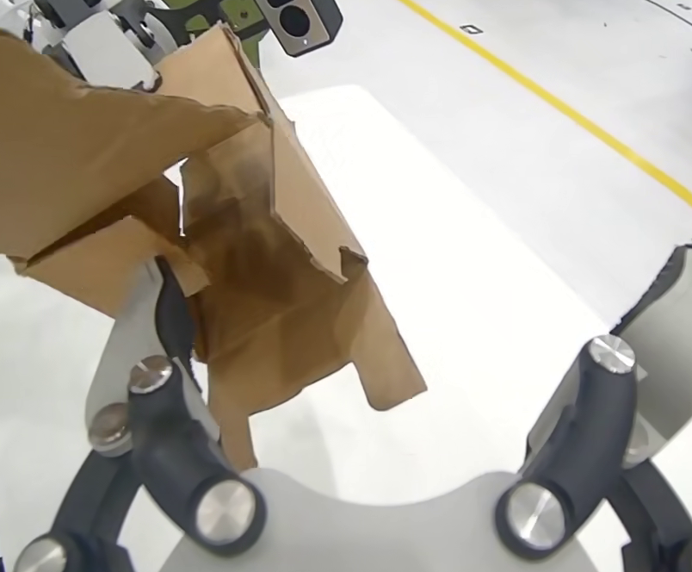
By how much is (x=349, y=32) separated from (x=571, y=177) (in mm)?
1511

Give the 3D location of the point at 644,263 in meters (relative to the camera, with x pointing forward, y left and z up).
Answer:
(1.368, -1.060, 0.066)

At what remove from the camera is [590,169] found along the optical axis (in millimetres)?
1652

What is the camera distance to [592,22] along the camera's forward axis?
8.762ft

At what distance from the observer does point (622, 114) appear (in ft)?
6.384

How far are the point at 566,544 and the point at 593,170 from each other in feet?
6.475

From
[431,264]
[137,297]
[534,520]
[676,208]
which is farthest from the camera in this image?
[676,208]

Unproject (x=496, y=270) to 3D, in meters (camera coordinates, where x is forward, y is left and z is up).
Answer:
(0.502, -0.180, 0.014)

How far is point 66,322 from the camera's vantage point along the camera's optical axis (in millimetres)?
455

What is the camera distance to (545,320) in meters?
0.468

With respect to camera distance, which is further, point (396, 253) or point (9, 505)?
point (396, 253)

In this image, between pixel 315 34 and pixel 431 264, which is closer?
pixel 315 34

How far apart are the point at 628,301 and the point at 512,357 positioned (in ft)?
3.652

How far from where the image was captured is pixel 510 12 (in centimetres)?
262.6

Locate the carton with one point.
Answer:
(273, 258)

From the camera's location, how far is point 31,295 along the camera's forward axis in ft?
1.538

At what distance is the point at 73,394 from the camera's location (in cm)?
41.8

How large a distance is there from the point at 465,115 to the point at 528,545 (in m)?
2.012
